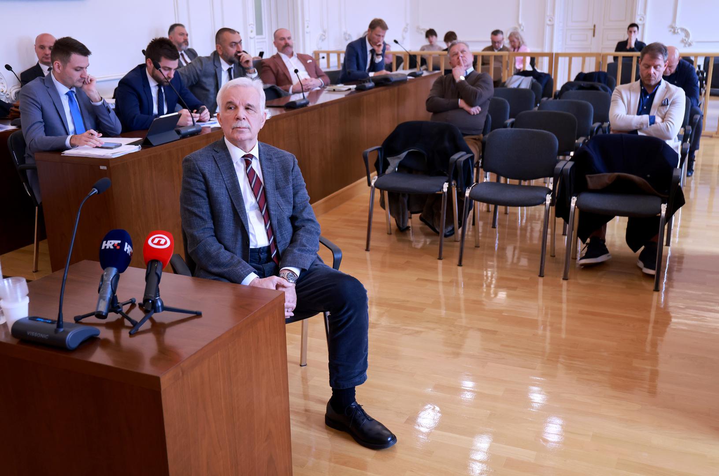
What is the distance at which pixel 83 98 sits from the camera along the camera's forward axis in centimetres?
392

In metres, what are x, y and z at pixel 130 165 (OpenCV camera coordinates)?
(-1.14, -0.36, 3.33)

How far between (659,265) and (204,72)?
3694mm

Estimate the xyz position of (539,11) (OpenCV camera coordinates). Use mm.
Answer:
(3236, -4068, 12070)

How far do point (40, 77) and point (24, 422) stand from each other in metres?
2.58

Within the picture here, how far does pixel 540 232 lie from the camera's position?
4926 millimetres

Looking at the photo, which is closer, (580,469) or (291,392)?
(580,469)

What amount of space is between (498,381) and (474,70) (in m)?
3.34

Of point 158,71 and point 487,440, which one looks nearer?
point 487,440

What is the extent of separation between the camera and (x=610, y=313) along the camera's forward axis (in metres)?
3.55

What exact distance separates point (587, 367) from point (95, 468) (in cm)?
213

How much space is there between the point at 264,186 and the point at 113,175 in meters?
1.12

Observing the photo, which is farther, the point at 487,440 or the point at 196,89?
the point at 196,89

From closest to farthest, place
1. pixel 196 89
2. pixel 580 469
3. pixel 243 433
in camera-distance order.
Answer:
pixel 243 433
pixel 580 469
pixel 196 89

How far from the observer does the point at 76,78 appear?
3.77 m

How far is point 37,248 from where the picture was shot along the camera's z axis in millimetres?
4207

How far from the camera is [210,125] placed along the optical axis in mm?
4152

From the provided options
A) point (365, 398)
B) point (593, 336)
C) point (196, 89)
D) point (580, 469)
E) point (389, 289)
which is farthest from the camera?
point (196, 89)

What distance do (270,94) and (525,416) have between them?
12.8ft

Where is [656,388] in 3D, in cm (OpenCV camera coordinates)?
(124, 63, 280)

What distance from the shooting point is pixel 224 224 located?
244 cm

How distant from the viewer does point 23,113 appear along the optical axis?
143 inches

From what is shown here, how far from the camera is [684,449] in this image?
94.2 inches
